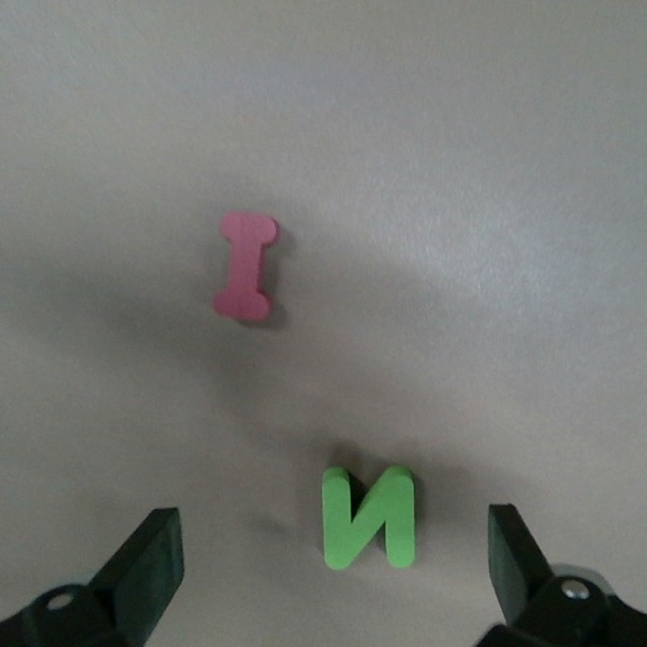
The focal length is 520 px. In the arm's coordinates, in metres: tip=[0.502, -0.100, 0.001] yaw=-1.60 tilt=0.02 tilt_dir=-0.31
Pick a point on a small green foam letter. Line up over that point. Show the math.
Small green foam letter: at (387, 506)
Going straight down, the gripper lands at: (336, 512)
Gap right in the image ≈ 0.016 m
Gap up in the image ≈ 0.001 m
Image right, in the arm's axes = (cos(yaw), sin(yaw)) = (cos(-1.60), sin(-1.60)) = (-0.029, -1.000)
Image up, in the arm's axes = (-sin(yaw), cos(yaw)) = (1.000, -0.029)
Move = gap right × image right + gap up × image up = 0.016 × (-0.029, -1.000) + 0.001 × (1.000, -0.029) = (0.001, -0.016) m
New position = tip + move = (0.502, -0.100) + (0.001, -0.016) = (0.503, -0.116) m
Distance to move = √(0.001² + (-0.016)²) = 0.016 m
Lined up before moving (within 0.02 m)? 0.016 < 0.02, so yes
